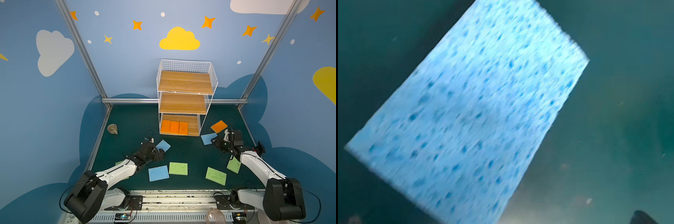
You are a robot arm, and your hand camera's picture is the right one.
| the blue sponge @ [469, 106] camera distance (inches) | 5.2 |
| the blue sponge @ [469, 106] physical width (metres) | 0.074 |
